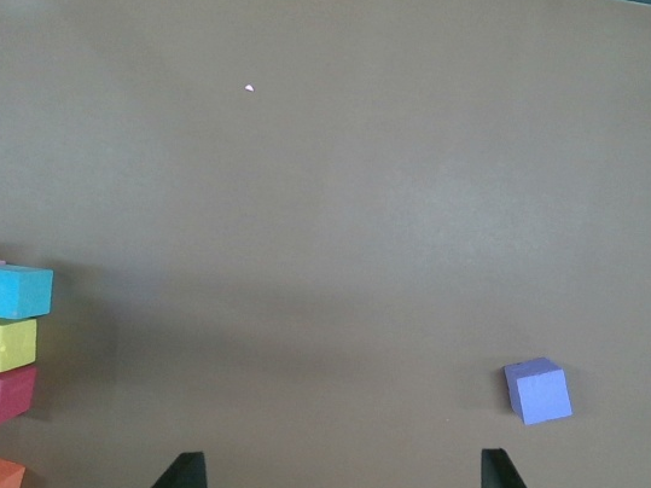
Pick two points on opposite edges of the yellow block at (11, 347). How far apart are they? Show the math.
Physical size: about 6.2 cm
Endpoints: (11, 320), (11, 369)
Size in pixels = 369 - 320 = 49 px
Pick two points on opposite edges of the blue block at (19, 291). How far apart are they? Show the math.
Physical size: about 6.3 cm
Endpoints: (19, 266), (19, 318)
Size in pixels = 318 - 266 = 52 px
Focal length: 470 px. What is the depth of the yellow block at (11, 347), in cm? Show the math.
Depth = focal length * physical size / size in pixels = 470 * 6.2 / 49 = 59.5 cm
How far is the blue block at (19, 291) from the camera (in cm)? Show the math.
Depth = focal length * physical size / size in pixels = 470 * 6.3 / 52 = 56.9 cm
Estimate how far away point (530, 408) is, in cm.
56.2
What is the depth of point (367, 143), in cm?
59.7
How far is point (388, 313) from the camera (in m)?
0.614
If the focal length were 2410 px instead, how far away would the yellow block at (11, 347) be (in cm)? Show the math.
Depth = focal length * physical size / size in pixels = 2410 * 6.2 / 49 = 304.9 cm
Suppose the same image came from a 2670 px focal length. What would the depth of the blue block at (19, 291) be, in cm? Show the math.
Depth = focal length * physical size / size in pixels = 2670 * 6.3 / 52 = 323.5 cm
